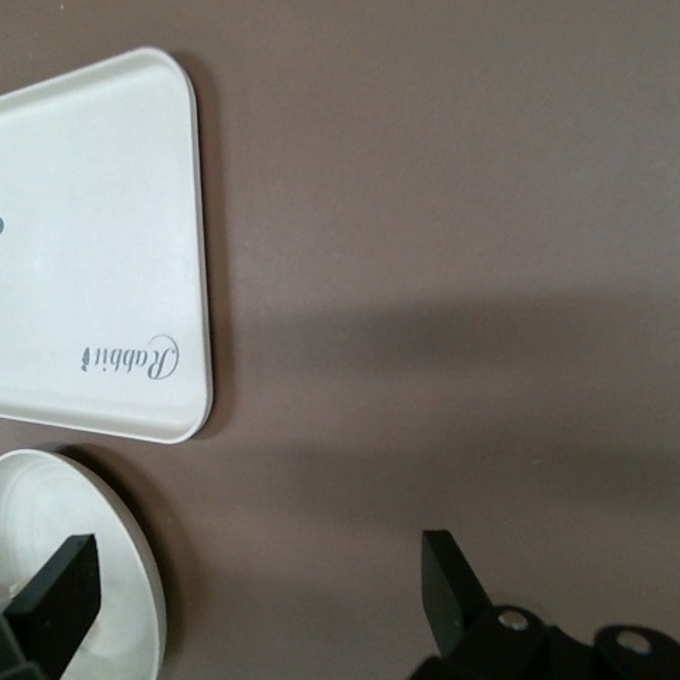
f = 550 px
If we only count the gripper's forward direction, how far is the plate near (36, 499) from the fingertips?
a. 16.7in
b. 9.4in
b.
Point the gripper at the tray near (53, 204): going by the camera picture, up or down?
a. down
b. up
b.
Is the gripper going to be short of the tray near (53, 204) even after moving 5.3in in the direction it points?
a. No
b. Yes
b.
